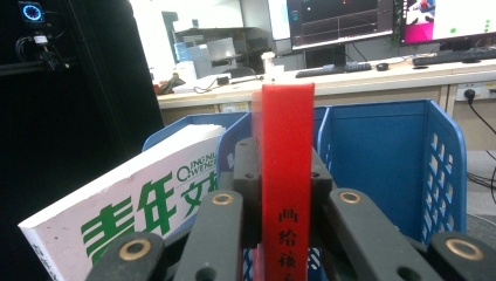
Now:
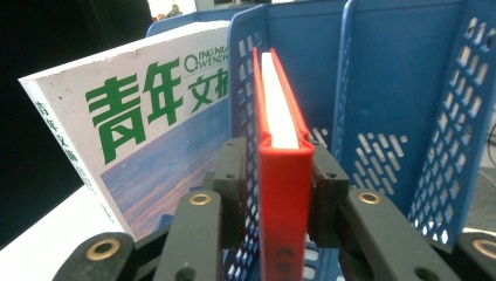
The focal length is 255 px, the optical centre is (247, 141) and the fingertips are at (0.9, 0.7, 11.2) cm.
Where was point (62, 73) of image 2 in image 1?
[60, 214]
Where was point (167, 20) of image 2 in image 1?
[162, 131]
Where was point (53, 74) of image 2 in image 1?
[51, 217]
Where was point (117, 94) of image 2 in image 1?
[112, 219]
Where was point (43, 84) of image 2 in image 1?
[41, 230]
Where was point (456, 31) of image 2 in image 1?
[424, 138]
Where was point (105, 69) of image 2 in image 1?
[101, 200]
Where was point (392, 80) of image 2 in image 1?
[375, 177]
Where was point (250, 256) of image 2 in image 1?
out of view
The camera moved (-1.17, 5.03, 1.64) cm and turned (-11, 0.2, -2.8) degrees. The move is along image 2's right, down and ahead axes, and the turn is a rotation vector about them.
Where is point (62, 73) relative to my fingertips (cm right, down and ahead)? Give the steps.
In image 1: (60, 214)
Lens distortion: small
Corrected for the turn = (60, 214) rotated by (11, -0.2, 2.8) degrees = (63, 154)
Shift in y = 154 − 73 = 81 px
Pixels from centre = 154 − 141 = 13 px
Depth = (focal length × move down − pixels from centre × move ahead) ÷ shift = (255 × 5.03 − 13 × 1.64) ÷ 81 = (1282.65 − 21.32) ÷ 81 = 1261.33 ÷ 81 = 15.6 cm
Right of the camera ≈ -11.5 cm
Down from the camera ≈ -4.2 cm
Offset = (right, down, depth) − fingertips = (-11.5, -4.2, 15.6) − (0.9, 0.7, 11.2) = (-12.4, -4.9, 4.4) cm
Between the fingers? no
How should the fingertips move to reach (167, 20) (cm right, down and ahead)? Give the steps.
In image 1: (162, 131)
Lens distortion: small
Corrected for the turn = (162, 131) rotated by (11, -0.2, 2.8) degrees = (160, 77)
Shift in y = 77 − 20 = 57 px
Pixels from centre = 77 − 141 = -64 px
Depth = (focal length × move down − pixels from centre × move ahead) ÷ shift = (255 × 5.03 − (-64) × 1.64) ÷ 57 = (1282.65 − (-104.96)) ÷ 57 = 1387.61 ÷ 57 = 24.3 cm
Right of the camera = (x − centre x) × depth ÷ focal length = (167 − 247) × 24.3 ÷ 255 = -7.6 cm
Down from the camera = (y − centre y) × depth ÷ focal length = (20 − 141) × 24.3 ÷ 255 = -11.5 cm
Offset = (right, down, depth) − fingertips = (-7.6, -11.5, 24.3) − (0.9, 0.7, 11.2) = (-8.5, -12.2, 13.1) cm
Between the fingers? no
